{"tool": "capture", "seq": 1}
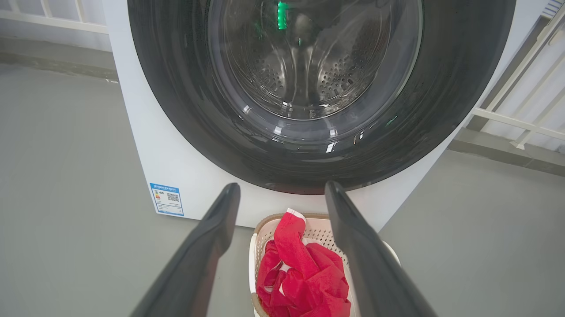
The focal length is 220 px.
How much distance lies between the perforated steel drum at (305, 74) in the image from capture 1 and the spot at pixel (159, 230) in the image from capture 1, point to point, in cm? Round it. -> 55
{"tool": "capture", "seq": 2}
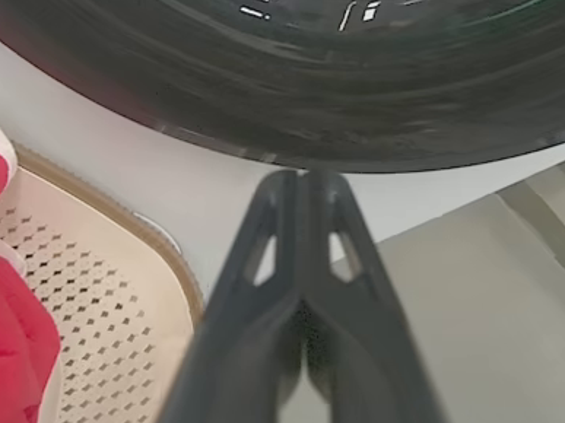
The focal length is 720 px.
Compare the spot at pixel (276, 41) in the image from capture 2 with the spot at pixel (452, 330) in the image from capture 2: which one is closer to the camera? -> spot at pixel (276, 41) in the image from capture 2
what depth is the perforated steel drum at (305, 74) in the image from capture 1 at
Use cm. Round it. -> 39
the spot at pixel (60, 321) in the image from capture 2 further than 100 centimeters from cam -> no
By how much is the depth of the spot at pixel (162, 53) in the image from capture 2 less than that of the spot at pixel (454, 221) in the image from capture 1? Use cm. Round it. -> 47
